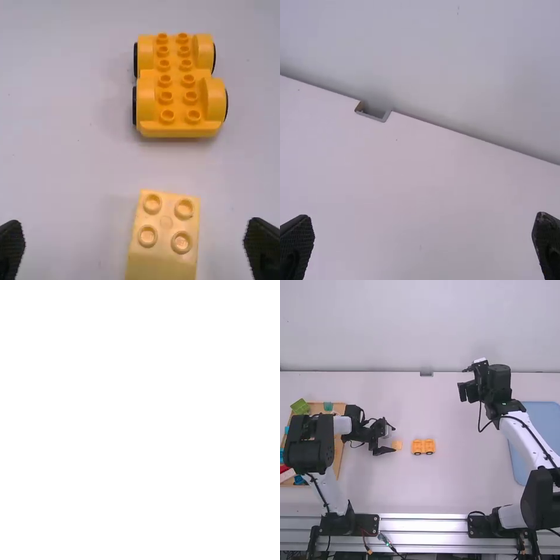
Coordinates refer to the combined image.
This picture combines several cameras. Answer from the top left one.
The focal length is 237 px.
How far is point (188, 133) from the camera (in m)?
0.149
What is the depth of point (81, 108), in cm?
18.2
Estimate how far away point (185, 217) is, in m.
0.103
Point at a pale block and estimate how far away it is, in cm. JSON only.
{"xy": [165, 241], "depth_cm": 10.0}
